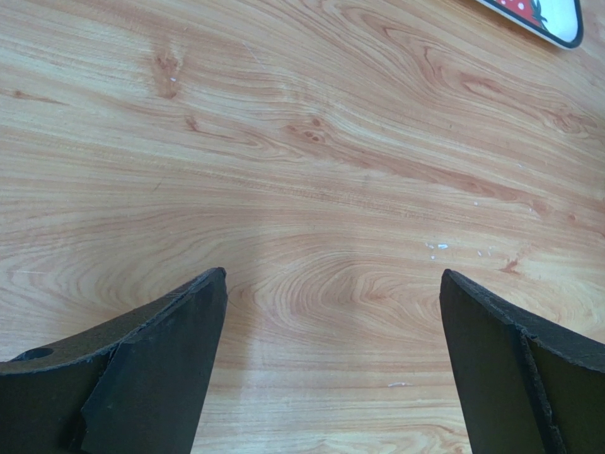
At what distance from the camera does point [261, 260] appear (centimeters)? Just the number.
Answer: 23.0
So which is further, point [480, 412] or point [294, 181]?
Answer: point [294, 181]
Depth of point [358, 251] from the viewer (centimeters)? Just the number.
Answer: 25.8
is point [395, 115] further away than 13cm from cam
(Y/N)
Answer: Y.
